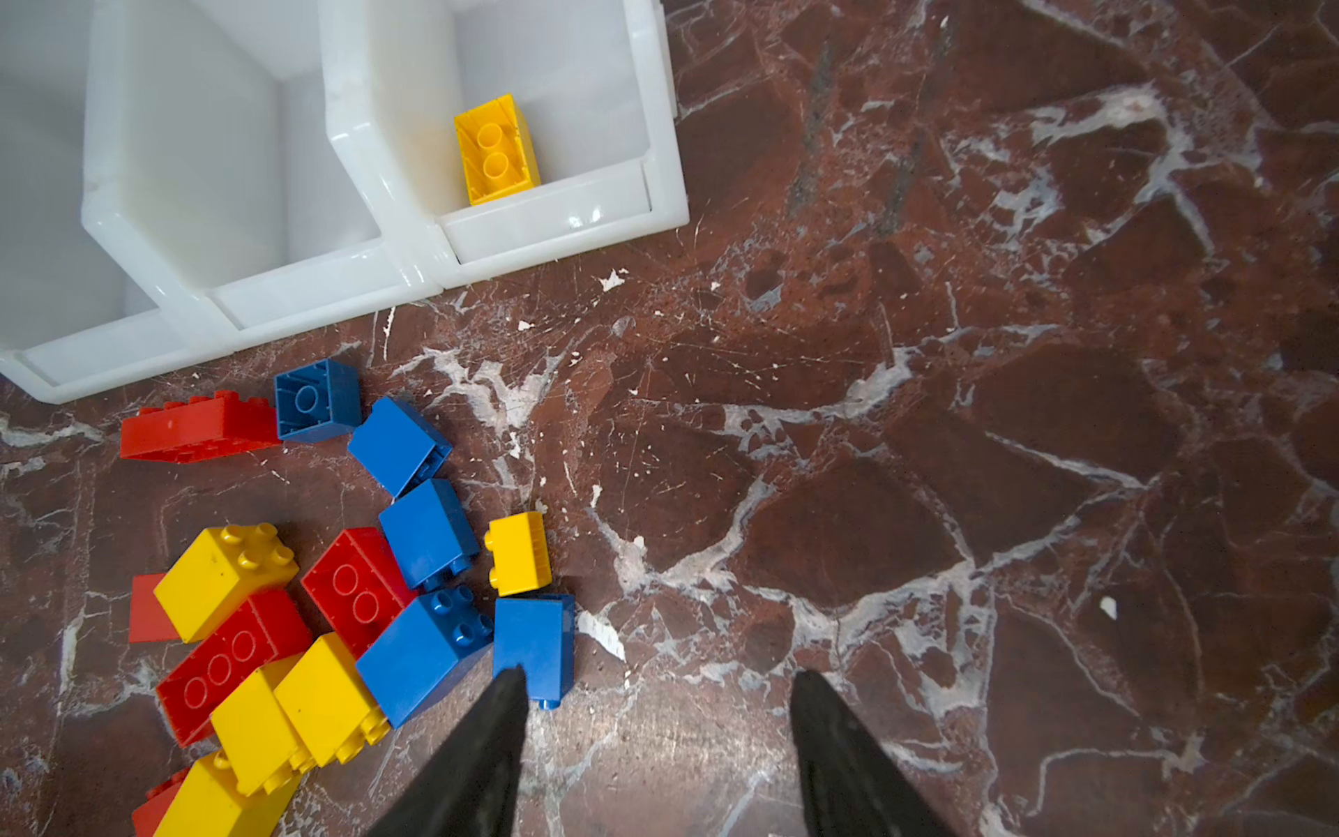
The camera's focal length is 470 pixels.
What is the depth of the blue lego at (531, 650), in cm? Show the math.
True size ≈ 3.5 cm
Edges: (494, 650), (573, 652)
Size in the image = √((573 − 494)² + (652 − 650)²) = 79 px
Distance = focal length × true size / size in the image = 470 × 3.5 / 79 = 20.8 cm
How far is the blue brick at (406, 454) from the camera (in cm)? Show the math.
True size ≈ 4.2 cm
Edges: (368, 416), (429, 477)
Size in the image = √((429 − 368)² + (477 − 416)²) = 86 px
Distance = focal length × true size / size in the image = 470 × 4.2 / 86 = 23.0 cm
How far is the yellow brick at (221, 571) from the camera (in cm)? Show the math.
True size ≈ 3.7 cm
Edges: (198, 536), (242, 602)
Size in the image = √((242 − 198)² + (602 − 536)²) = 79 px
Distance = focal length × true size / size in the image = 470 × 3.7 / 79 = 22.0 cm
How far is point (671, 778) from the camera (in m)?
0.201
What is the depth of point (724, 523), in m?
0.212
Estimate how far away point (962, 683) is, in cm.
18.6
